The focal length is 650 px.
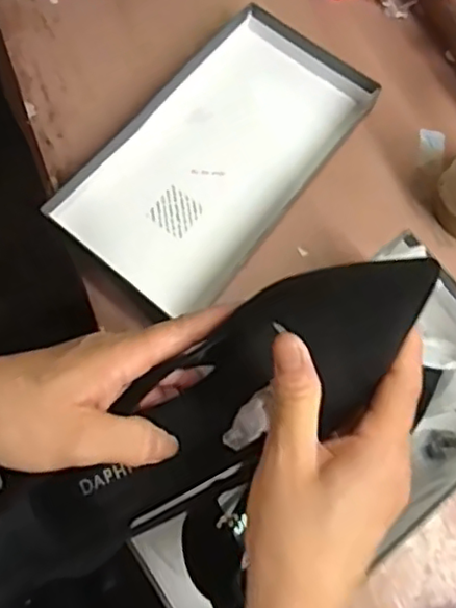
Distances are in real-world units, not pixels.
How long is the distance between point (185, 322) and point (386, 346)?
0.102 meters

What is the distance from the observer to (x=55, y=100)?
0.614m

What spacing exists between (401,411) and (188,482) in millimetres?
128

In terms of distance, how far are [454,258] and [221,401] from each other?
33.2 centimetres

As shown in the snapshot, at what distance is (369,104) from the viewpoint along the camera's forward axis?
0.612m

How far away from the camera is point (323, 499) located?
0.298 m

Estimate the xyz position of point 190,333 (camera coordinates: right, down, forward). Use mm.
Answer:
(-20, 12, 349)

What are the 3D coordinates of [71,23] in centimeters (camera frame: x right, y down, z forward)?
(-16.5, -29.3, 63.3)

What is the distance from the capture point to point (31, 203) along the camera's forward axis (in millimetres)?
1333

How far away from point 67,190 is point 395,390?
1.146 feet

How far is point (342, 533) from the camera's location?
0.296 meters

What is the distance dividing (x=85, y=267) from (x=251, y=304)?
261 millimetres

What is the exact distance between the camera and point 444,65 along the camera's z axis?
0.660 meters

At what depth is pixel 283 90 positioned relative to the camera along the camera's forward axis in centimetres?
62.8

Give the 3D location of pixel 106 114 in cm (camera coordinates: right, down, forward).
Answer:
(-12.1, -18.9, 61.8)

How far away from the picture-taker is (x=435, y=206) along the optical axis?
0.618 metres

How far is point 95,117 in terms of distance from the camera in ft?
2.025

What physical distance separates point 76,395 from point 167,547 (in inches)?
10.02
